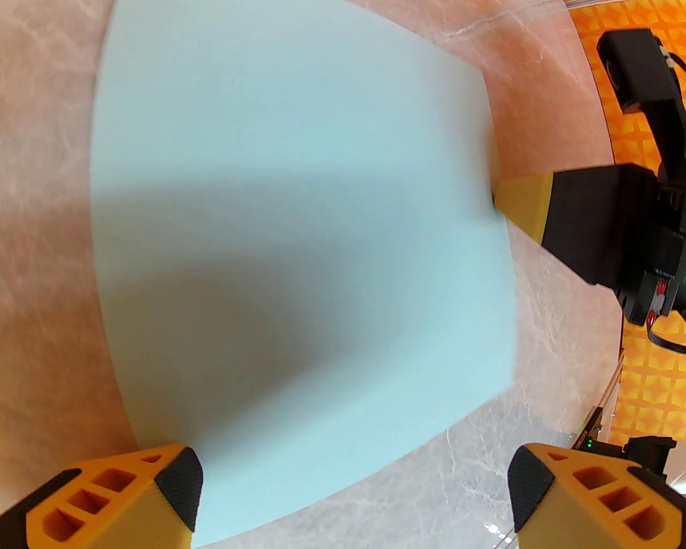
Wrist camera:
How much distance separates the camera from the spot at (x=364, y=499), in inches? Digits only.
5.4
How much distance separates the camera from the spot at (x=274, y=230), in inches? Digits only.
4.3
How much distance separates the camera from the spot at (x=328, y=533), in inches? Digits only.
5.0
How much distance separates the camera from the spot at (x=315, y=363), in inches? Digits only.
4.7
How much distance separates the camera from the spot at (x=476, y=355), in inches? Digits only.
7.0
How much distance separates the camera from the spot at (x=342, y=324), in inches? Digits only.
4.9
